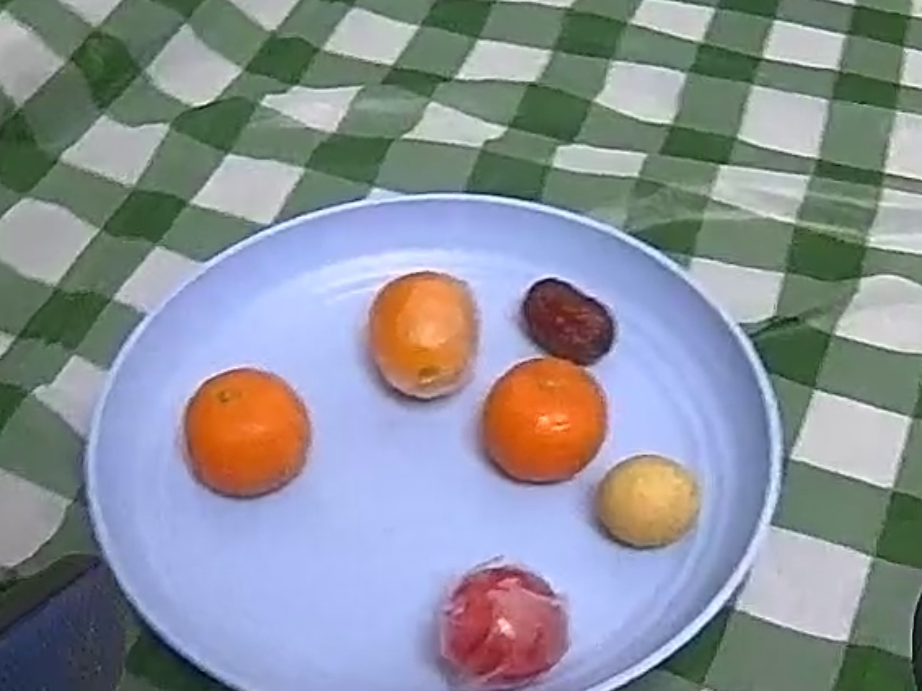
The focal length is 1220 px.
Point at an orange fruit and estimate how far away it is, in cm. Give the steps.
Position in the image: (246, 419)
Edges: (246, 369), (246, 496)
Apparent span = 496 − 369 = 127 px
Physical span ≈ 3.7 cm
Depth = focal length × physical span ÷ apparent span = 1220 × 3.7 ÷ 127 = 35.5 cm
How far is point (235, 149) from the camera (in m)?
0.472
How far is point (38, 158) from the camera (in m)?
0.444
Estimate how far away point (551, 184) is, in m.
0.459
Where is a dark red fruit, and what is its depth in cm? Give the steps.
Position in the image: (572, 323)
Edges: (525, 299), (609, 348)
Apparent span = √((609 − 525)² + (348 − 299)²) = 97 px
Physical span ≈ 3.2 cm
Depth = focal length × physical span ÷ apparent span = 1220 × 3.2 ÷ 97 = 40.2 cm
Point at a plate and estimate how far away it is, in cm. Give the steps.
Position in the image: (300, 595)
Edges: (87, 465), (781, 465)
Apparent span = 781 − 87 = 694 px
Physical span ≈ 19.8 cm
Depth = focal length × physical span ÷ apparent span = 1220 × 19.8 ÷ 694 = 34.8 cm
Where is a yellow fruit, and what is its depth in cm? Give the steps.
Position in the image: (654, 501)
Edges: (595, 501), (699, 501)
Apparent span = 699 − 595 = 104 px
Physical span ≈ 2.9 cm
Depth = focal length × physical span ÷ apparent span = 1220 × 2.9 ÷ 104 = 34.0 cm
